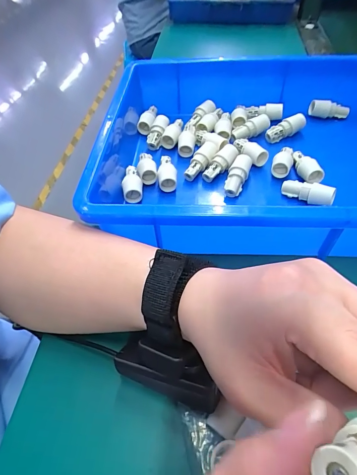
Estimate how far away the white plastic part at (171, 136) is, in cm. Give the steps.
Edges: (179, 119), (165, 149)
Physical size ≈ 4.4 cm
Size in pixels = √((179 - 165)² + (149 - 119)²) = 33 px
Focal length ≈ 310 px
Depth = focal length × physical size / size in pixels = 310 × 4.4 / 33 = 41.3 cm
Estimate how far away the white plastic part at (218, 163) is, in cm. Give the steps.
Edges: (233, 145), (206, 182)
Physical size ≈ 5.4 cm
Size in pixels = √((233 - 206)² + (182 - 145)²) = 46 px
Depth = focal length × physical size / size in pixels = 310 × 5.4 / 46 = 36.4 cm
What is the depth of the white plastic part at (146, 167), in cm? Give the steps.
Edges: (146, 153), (147, 185)
Physical size ≈ 3.8 cm
Size in pixels = √((147 - 146)² + (185 - 153)²) = 32 px
Depth = focal length × physical size / size in pixels = 310 × 3.8 / 32 = 36.8 cm
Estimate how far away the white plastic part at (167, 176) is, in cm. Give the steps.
Edges: (166, 155), (166, 192)
Physical size ≈ 4.3 cm
Size in pixels = 192 - 155 = 37 px
Depth = focal length × physical size / size in pixels = 310 × 4.3 / 37 = 36.0 cm
